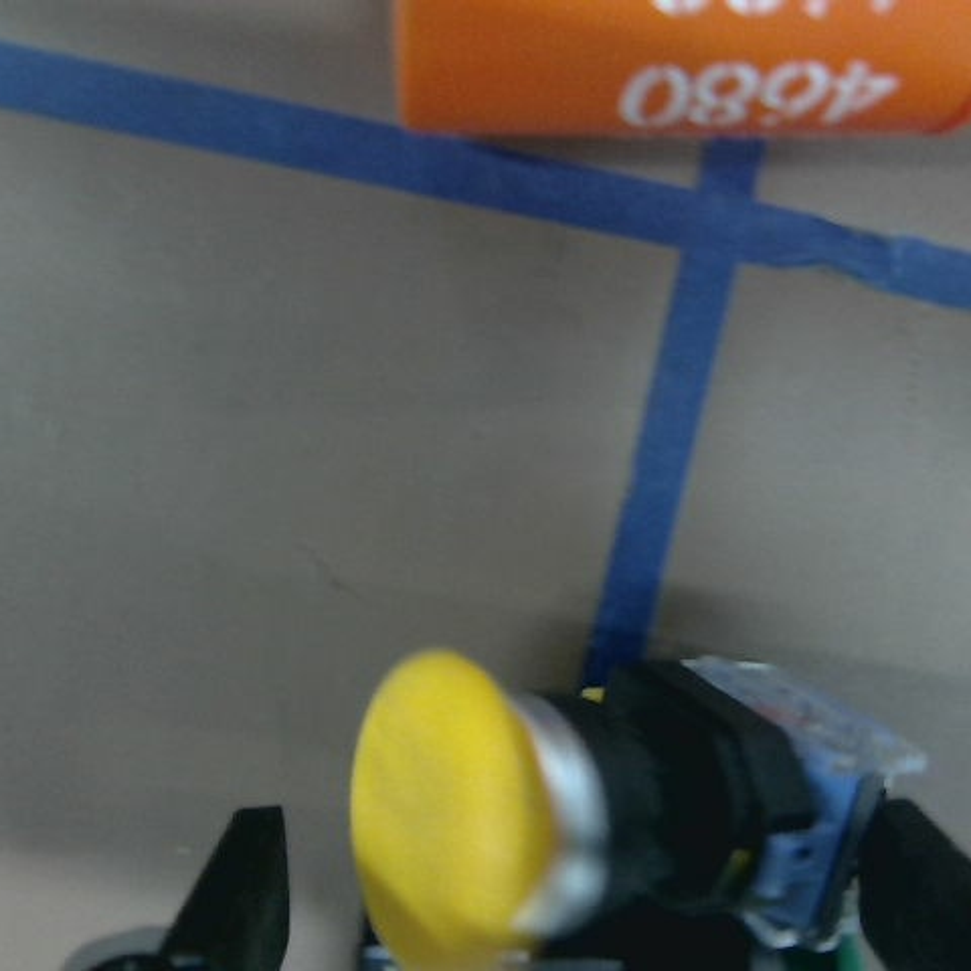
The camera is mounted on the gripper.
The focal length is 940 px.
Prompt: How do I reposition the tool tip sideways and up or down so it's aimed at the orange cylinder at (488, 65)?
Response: Shift it 1.3 centimeters left and 11.5 centimeters up.

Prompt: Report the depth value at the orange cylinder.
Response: About 11.9 centimeters from the camera.

